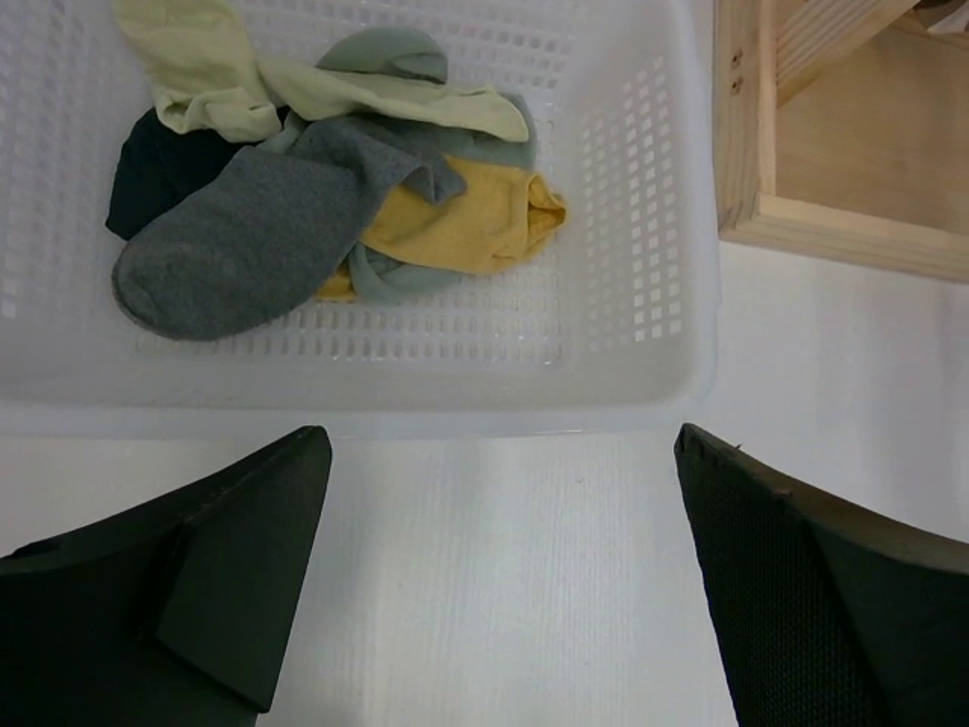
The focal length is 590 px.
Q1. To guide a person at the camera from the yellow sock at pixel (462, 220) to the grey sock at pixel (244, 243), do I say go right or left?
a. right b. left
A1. b

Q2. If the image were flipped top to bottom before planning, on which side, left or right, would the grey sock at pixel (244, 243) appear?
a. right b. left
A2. b

